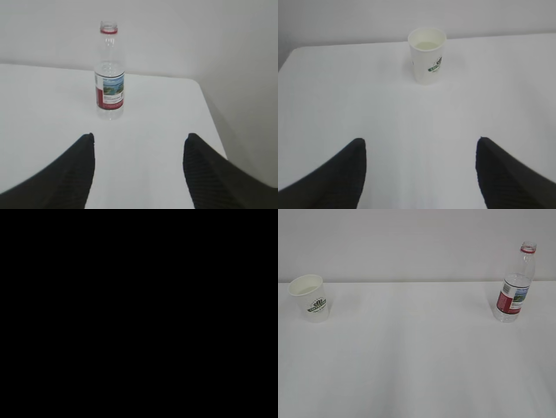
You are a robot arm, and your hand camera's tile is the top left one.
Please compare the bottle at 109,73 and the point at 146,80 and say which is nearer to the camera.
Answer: The bottle at 109,73 is the nearer one.
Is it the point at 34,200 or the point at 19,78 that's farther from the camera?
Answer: the point at 19,78
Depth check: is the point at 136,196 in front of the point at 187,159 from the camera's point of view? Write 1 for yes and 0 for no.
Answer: 0
